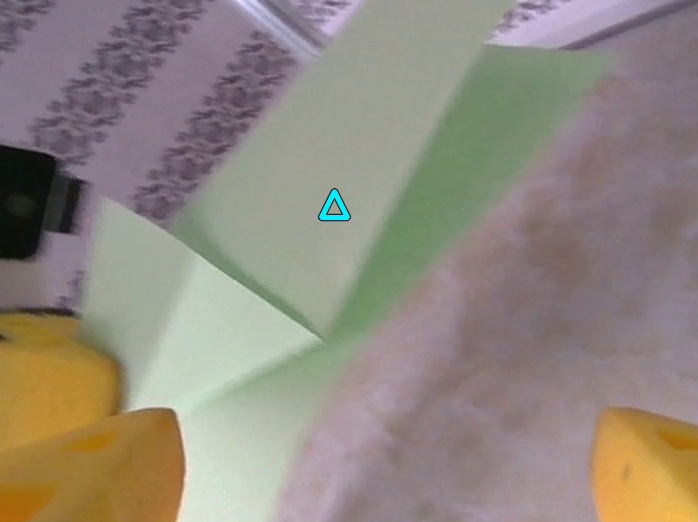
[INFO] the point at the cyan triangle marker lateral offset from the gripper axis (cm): left by 1.2
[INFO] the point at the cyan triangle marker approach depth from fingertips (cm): 6.9
